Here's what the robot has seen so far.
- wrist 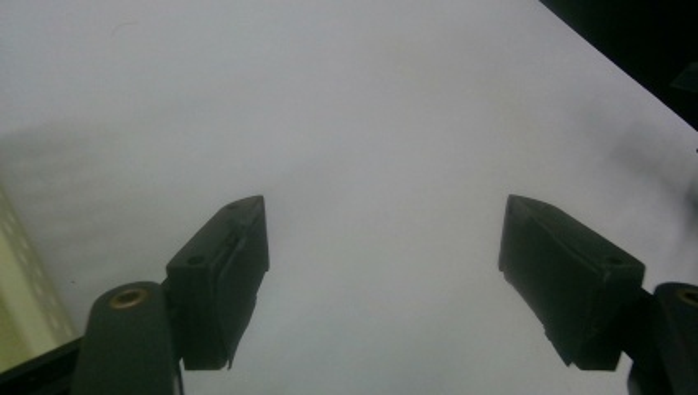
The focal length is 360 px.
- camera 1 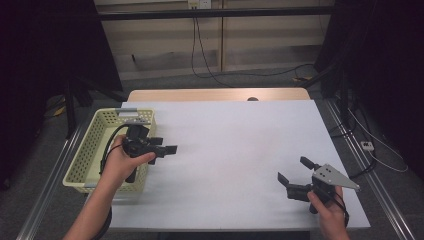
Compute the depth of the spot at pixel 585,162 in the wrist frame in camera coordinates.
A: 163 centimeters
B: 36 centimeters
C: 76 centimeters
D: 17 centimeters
B: 36 centimeters
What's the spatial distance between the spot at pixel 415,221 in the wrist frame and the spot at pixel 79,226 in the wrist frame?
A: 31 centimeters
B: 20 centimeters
B: 20 centimeters
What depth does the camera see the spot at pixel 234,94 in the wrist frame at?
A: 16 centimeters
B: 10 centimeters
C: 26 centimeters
C: 26 centimeters
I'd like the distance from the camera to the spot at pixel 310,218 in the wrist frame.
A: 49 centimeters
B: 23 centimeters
B: 23 centimeters
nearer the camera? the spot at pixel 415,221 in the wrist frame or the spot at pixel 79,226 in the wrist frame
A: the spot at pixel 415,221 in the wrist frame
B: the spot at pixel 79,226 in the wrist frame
B: the spot at pixel 79,226 in the wrist frame
